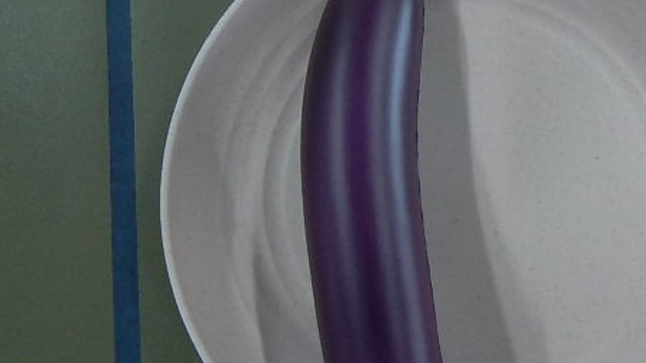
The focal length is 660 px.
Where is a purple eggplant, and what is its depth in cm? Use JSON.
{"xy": [360, 180], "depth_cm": 22.9}
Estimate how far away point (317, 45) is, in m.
0.249
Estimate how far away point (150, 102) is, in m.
0.277
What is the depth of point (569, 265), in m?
0.267
